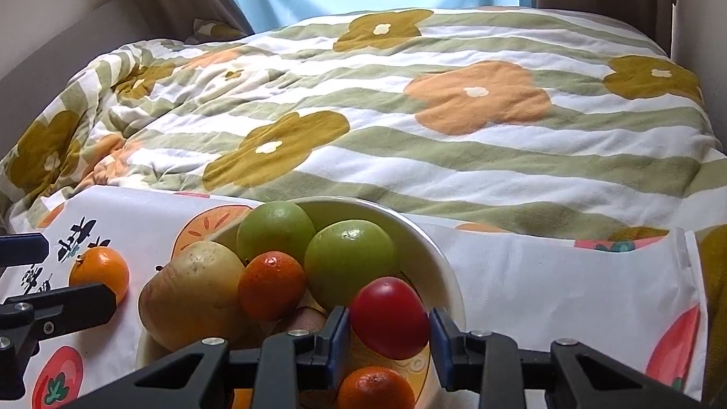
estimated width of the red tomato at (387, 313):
3 centimeters
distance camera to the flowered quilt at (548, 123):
62 centimeters
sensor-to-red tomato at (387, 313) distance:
14 centimeters
